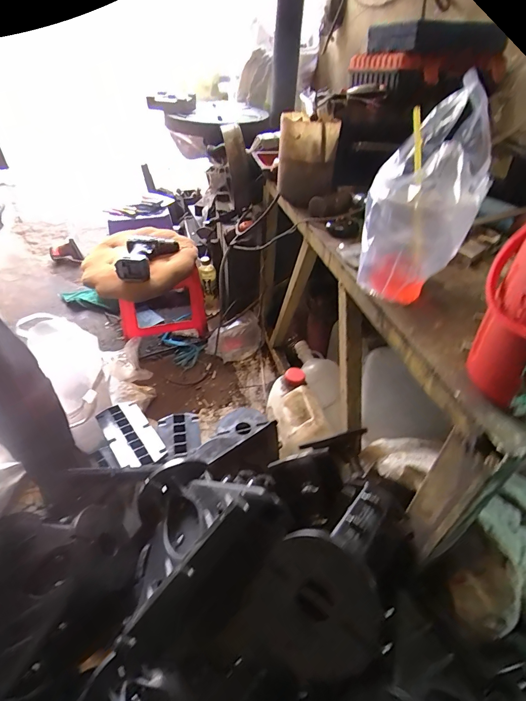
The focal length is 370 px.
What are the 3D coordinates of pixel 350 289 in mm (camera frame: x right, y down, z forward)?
(139, -96, 583)

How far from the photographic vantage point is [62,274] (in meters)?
1.560

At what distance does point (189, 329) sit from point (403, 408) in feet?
2.601

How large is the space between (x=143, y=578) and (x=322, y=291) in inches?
31.52

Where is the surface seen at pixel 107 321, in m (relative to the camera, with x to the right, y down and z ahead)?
(-0.559, -0.106, 1.329)

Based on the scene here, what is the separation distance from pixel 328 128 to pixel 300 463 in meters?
0.618

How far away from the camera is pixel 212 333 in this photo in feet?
4.003

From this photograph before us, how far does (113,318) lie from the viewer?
1.333m

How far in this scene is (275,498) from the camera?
0.408 meters

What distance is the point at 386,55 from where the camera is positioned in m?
0.812

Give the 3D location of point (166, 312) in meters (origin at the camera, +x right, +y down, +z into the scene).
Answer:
(-0.354, -0.141, 1.360)

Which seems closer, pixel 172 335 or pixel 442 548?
pixel 442 548

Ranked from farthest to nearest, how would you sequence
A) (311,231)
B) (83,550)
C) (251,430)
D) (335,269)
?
(251,430) > (311,231) > (335,269) > (83,550)

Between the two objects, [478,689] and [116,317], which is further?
[116,317]

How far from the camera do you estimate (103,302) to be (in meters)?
1.371

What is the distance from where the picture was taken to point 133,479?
645mm

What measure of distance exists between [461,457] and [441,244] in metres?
0.274

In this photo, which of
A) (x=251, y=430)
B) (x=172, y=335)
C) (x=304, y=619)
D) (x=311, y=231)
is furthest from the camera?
(x=172, y=335)

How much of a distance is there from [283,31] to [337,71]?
42.6 centimetres

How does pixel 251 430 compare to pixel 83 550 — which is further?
pixel 251 430

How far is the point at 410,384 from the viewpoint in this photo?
0.686m

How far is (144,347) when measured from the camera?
3.946ft

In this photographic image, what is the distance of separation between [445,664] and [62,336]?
95.0 cm
